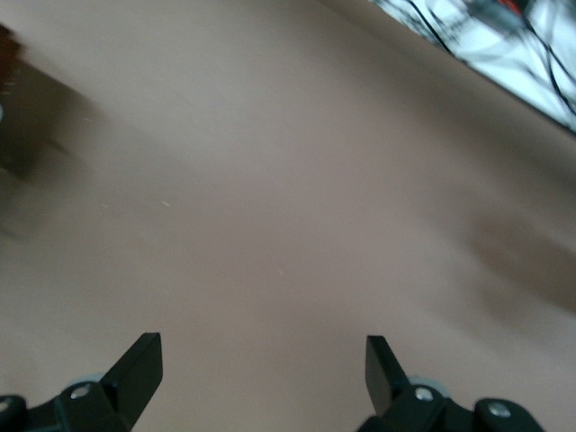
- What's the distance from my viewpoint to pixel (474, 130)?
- 56.5 cm
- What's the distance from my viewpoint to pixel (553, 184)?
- 56.5 cm
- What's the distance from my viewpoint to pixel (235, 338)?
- 58.5 cm
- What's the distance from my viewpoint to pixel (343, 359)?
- 58.3 cm
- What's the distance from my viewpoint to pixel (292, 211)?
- 57.5 cm
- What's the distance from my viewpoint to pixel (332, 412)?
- 58.7 cm
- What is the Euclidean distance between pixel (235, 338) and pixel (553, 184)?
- 58.6 cm
